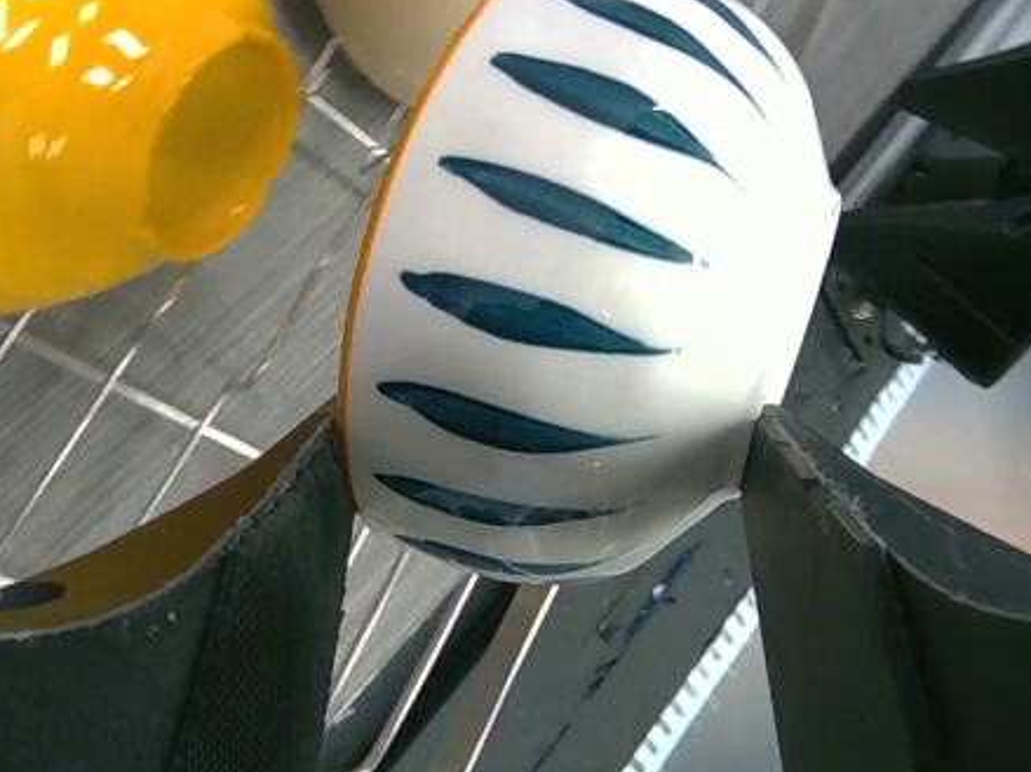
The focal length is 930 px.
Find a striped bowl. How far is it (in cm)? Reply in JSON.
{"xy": [595, 254], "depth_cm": 11.3}
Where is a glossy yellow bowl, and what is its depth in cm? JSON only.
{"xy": [64, 73], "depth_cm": 17.1}
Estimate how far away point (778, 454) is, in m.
0.122
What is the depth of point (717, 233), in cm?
11.8
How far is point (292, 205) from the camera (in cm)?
32.6
